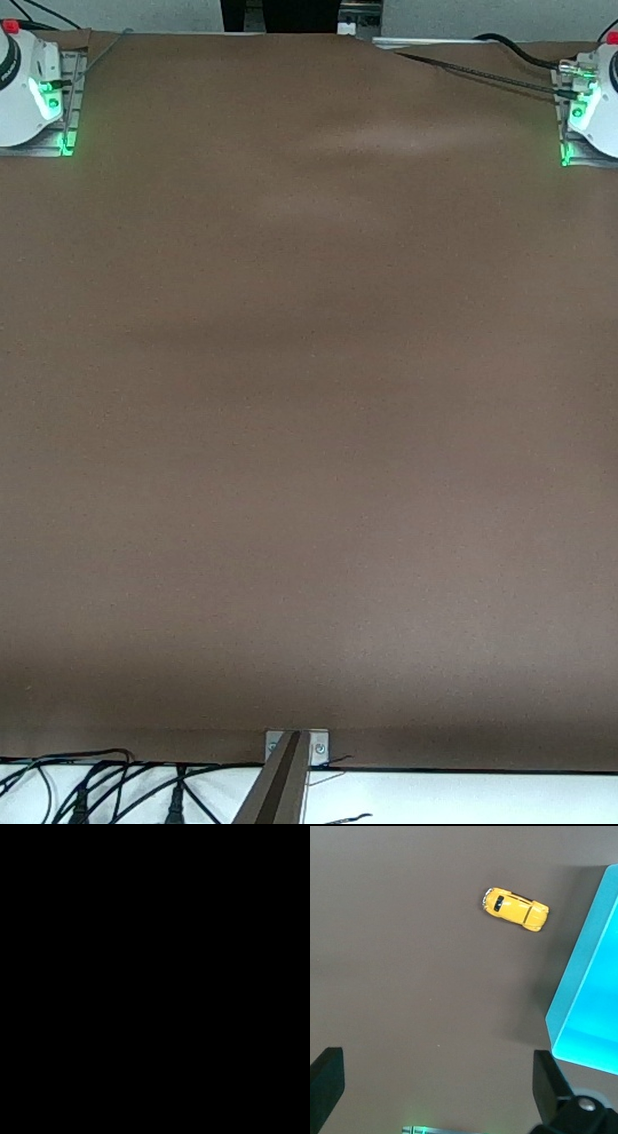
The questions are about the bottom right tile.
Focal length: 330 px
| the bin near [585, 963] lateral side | Right |
